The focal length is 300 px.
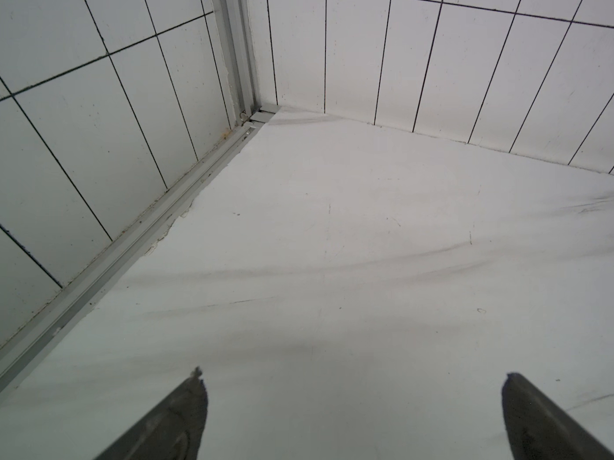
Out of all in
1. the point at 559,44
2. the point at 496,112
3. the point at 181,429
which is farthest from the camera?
the point at 496,112

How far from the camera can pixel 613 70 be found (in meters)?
0.332

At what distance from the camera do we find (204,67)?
1.459 ft

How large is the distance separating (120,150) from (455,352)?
0.393 meters

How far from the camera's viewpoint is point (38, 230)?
11.72 inches

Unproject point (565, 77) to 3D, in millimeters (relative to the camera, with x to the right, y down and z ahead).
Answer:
(350, -193, 356)

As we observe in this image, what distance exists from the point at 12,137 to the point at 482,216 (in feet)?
1.497

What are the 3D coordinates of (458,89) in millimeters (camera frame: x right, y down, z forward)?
(228, -198, 413)

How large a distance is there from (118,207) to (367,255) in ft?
0.960

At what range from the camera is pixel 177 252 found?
1.014 feet

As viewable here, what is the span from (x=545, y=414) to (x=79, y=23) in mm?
409

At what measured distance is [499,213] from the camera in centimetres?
33.7

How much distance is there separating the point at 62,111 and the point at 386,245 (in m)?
0.327

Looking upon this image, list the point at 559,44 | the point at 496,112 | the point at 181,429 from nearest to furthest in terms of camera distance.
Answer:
the point at 181,429, the point at 559,44, the point at 496,112

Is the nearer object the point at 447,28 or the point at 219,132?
the point at 447,28

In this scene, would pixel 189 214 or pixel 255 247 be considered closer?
pixel 255 247

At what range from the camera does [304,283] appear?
0.270 meters

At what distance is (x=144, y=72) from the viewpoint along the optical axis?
1.180 feet

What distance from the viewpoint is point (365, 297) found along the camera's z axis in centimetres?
25.9

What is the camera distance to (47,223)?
304mm

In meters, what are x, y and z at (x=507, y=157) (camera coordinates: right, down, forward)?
(0.314, -0.107, 0.426)

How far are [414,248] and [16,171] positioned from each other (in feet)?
1.173
